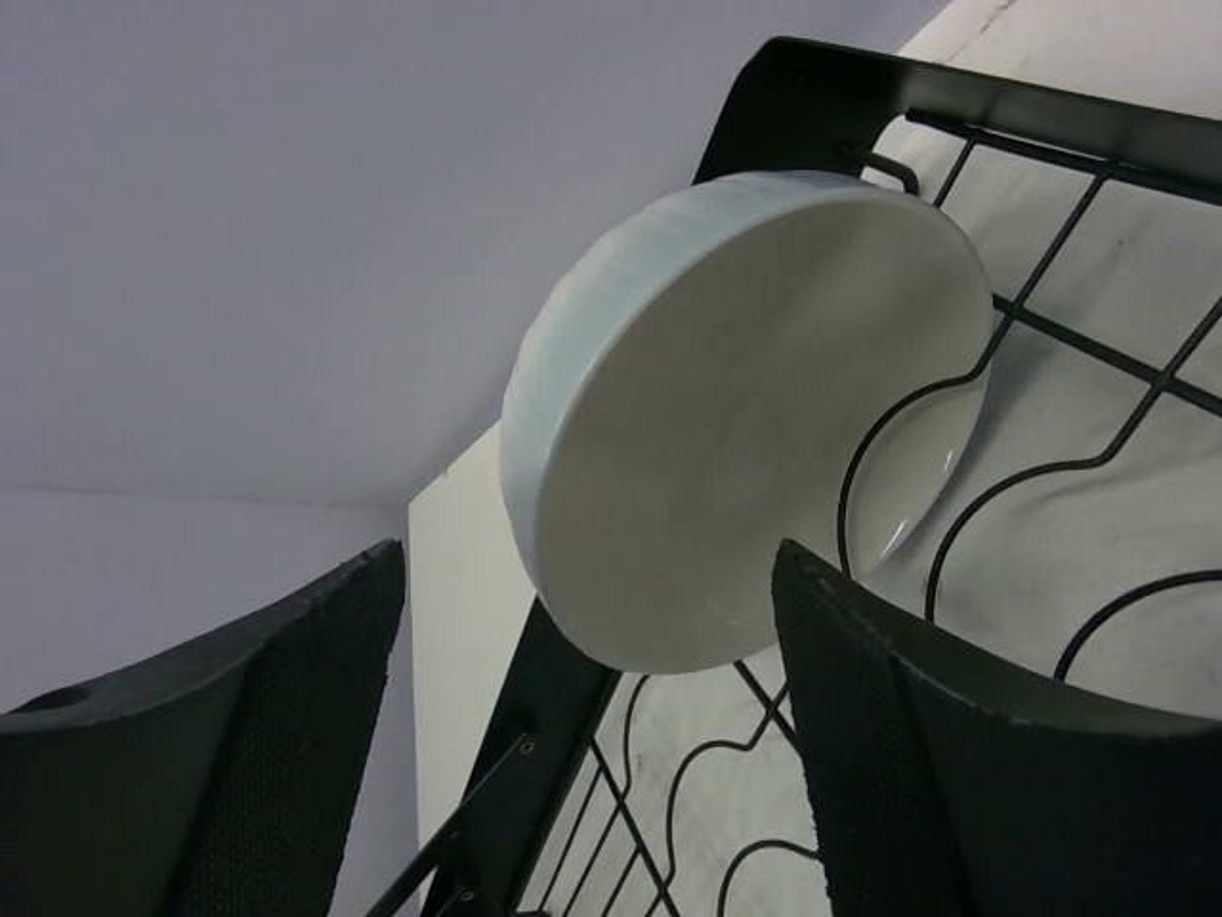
Would the plain white bowl near [747, 411] go between two walls 7 centimeters apart?
A. Yes
B. No
-> B
Calculate the distance from the rack near [821, 77] to the plain white bowl near [747, 411].
A. 8 centimeters
B. 4 centimeters
-> A
In this picture, how far from the camera is the plain white bowl near [747, 411]?
A. 9 centimeters
B. 17 centimeters
-> B
